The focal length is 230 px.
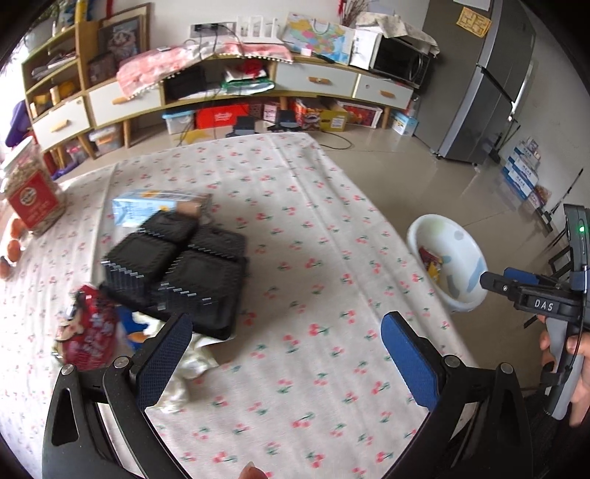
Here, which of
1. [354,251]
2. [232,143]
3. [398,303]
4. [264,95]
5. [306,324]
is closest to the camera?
[306,324]

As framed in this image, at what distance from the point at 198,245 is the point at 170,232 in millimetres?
29

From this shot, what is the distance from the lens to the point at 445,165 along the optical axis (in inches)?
49.72

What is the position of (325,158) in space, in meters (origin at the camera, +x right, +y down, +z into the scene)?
(0.067, -0.163, 0.385)

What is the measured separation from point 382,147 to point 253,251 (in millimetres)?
1229

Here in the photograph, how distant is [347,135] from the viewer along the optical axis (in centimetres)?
116.1

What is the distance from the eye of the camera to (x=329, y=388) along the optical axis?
0.555ft

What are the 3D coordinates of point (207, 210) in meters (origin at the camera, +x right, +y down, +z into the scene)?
(-0.087, -0.041, 0.231)

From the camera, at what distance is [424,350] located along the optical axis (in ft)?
0.223

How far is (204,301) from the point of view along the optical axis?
13.2 cm

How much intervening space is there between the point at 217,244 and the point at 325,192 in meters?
0.192

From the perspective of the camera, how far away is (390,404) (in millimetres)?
161

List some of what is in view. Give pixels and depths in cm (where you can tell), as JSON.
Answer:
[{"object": "red snack bag", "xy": [89, 332]}, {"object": "cherry-print tablecloth", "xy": [313, 228], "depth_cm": 27.3}, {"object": "white bin", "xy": [465, 295], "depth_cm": 33.0}, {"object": "grey fridge", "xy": [490, 92]}, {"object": "red-labelled jar", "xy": [31, 199]}, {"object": "light blue carton", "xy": [155, 206], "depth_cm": 20.6}]

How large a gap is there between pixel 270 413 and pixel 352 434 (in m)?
0.076

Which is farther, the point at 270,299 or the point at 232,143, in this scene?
the point at 232,143

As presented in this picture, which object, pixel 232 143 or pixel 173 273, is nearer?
pixel 173 273

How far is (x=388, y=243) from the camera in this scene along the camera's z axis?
284mm

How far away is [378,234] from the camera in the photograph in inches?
11.41
